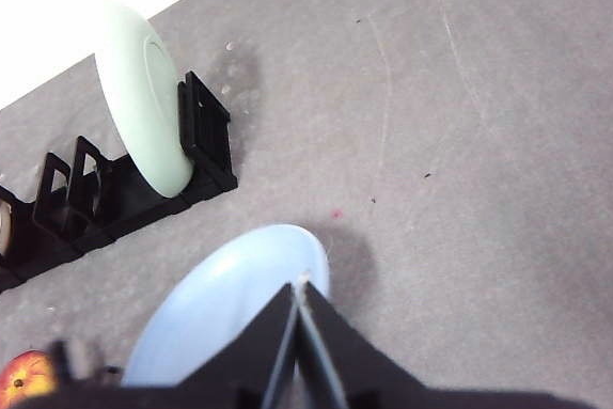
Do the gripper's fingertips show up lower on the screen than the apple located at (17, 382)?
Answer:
no
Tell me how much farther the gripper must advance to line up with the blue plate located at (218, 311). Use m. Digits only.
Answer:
0.228
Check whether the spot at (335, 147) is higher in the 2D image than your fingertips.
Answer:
yes
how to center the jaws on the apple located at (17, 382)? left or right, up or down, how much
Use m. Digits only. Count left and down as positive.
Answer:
0.252, 0.236
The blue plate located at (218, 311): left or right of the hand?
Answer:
left
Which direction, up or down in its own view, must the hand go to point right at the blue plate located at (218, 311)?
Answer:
down
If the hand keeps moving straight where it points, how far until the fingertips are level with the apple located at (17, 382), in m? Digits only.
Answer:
0.230
